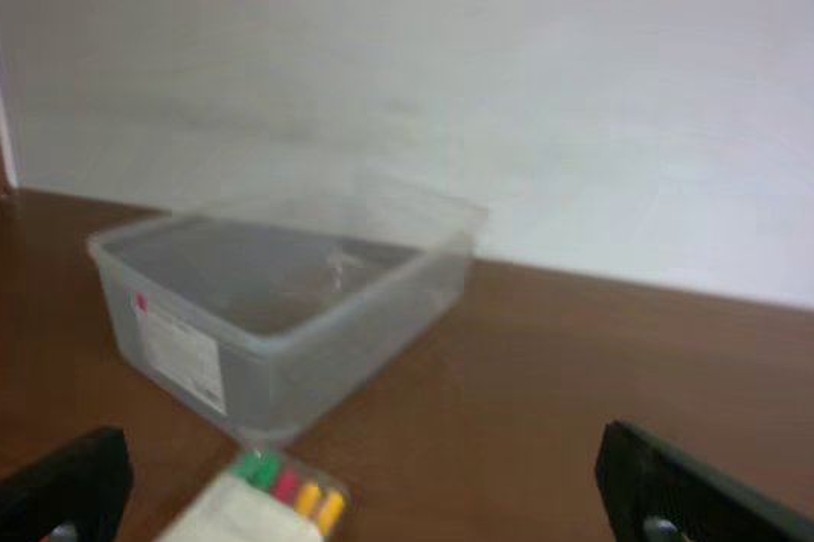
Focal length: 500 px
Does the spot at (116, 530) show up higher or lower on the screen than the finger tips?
Lower.
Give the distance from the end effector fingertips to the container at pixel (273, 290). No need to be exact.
Around 0.42m.
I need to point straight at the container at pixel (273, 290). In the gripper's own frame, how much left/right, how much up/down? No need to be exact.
Left by 0.10m and down by 0.16m.
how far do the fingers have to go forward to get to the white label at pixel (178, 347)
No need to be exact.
Around 0.18m.
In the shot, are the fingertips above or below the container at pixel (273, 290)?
Below.
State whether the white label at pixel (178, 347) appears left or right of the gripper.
Left.
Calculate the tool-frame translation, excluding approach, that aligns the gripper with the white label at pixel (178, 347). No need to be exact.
Left by 0.12m and down by 0.10m.
